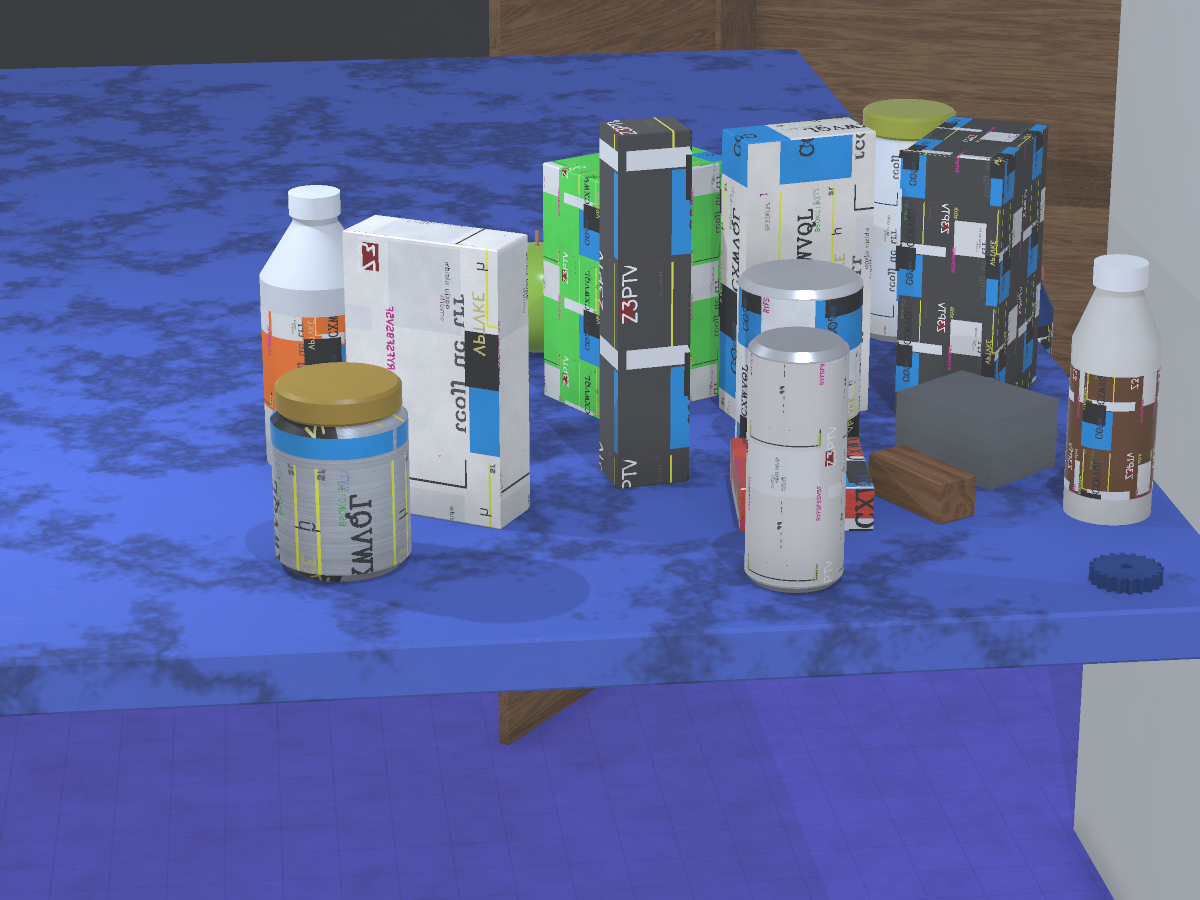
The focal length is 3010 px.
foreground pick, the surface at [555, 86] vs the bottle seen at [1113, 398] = bottle seen at [1113, 398]
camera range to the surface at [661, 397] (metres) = 1.7
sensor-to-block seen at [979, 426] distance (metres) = 1.7
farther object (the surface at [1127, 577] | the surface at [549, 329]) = surface at [549, 329]
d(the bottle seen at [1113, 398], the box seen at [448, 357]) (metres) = 0.4
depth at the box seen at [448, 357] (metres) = 1.7
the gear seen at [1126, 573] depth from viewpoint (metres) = 1.6
